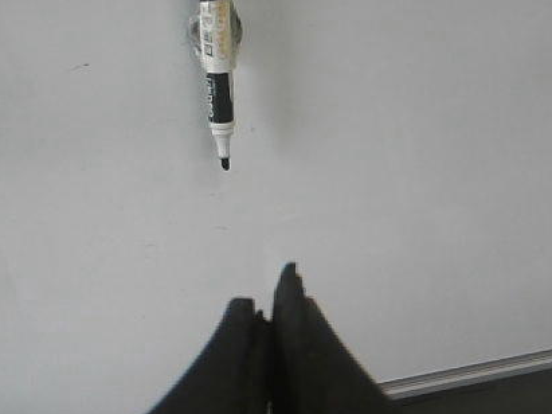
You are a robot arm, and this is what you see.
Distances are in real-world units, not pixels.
The vector from pixel x=525, y=153 to pixel x=523, y=78 has a length of 0.053 meters.
Relative to the camera, pixel x=474, y=239 sits at a depth of 0.465 meters.
A straight line from pixel x=477, y=67 to pixel x=474, y=239 would be 0.124 meters long.
From the lens, pixel x=477, y=67 is about 0.410 meters away.
Judging by eye, pixel x=482, y=403 is 1.196 meters from the camera.
Pixel x=284, y=342 lies at a distance from pixel x=482, y=403 of about 1.195 meters.
